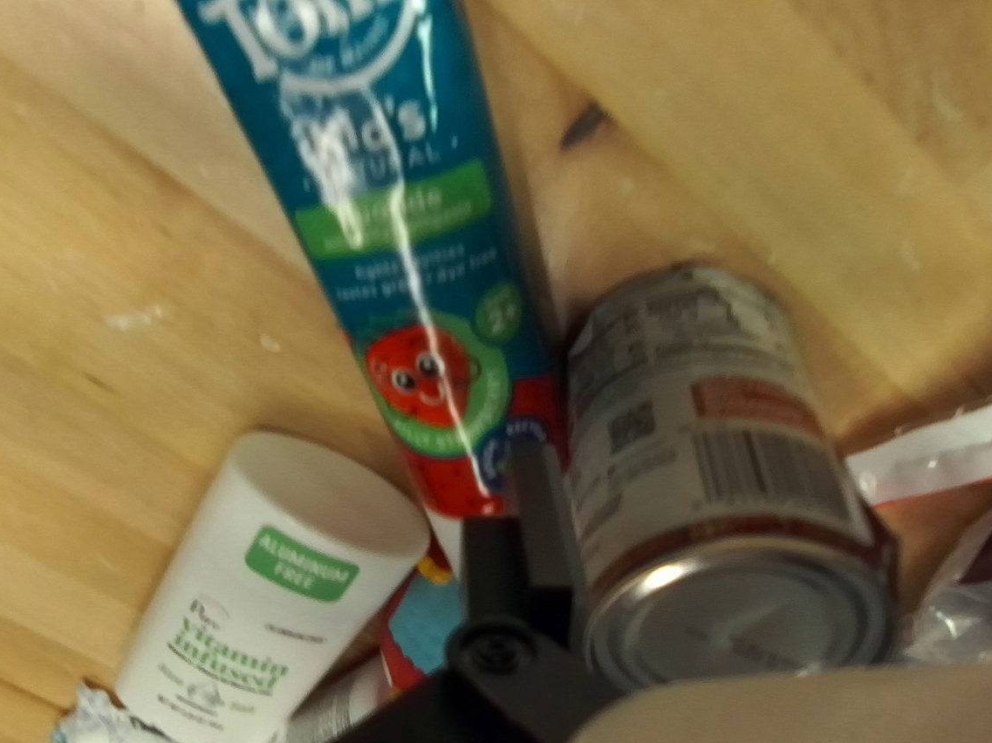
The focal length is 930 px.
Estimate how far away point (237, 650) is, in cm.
25.7
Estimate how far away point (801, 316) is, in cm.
21.0
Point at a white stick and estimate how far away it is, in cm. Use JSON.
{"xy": [272, 603], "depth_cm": 24.0}
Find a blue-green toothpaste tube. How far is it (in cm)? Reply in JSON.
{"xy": [393, 228], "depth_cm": 17.2}
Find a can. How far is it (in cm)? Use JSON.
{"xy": [723, 410], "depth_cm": 16.8}
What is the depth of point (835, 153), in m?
0.185
